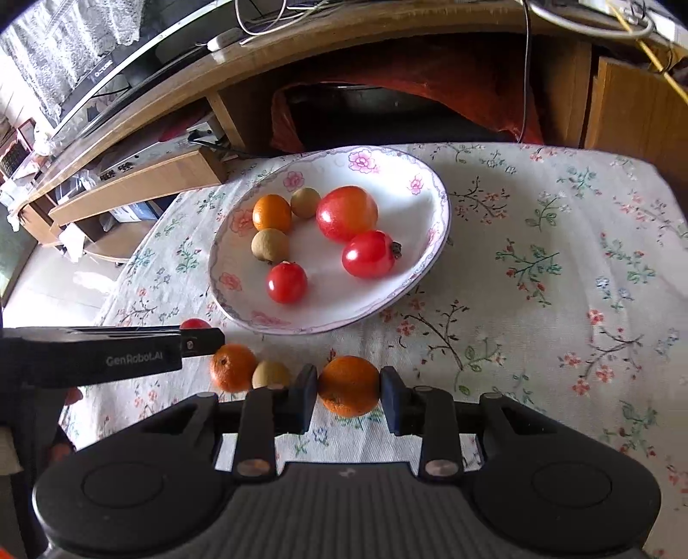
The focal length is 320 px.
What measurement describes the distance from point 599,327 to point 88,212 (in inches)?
31.55

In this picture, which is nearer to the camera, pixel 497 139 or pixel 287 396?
pixel 287 396

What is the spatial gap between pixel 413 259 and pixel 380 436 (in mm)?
111

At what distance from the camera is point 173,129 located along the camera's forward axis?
1.198 feet

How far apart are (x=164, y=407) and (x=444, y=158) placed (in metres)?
0.323

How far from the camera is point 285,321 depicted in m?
0.205

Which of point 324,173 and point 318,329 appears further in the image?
point 324,173

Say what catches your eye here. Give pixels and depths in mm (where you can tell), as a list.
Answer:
- small brown fruit (271,375): 184 mm
- flowered white plate (344,318)
- orange (349,386): 128 mm

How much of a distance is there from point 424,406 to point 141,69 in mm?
874

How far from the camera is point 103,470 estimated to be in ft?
0.144

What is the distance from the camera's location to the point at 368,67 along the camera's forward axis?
307mm

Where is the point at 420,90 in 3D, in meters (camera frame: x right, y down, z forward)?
(0.079, -0.224, 0.284)

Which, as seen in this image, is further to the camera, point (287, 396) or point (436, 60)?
point (436, 60)

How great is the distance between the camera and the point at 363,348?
0.197 m

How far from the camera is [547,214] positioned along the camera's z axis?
20.3cm

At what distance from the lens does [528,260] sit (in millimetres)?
191

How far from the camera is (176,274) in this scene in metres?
0.286

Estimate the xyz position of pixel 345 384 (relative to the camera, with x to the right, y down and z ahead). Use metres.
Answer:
(-0.001, 0.035, 0.129)
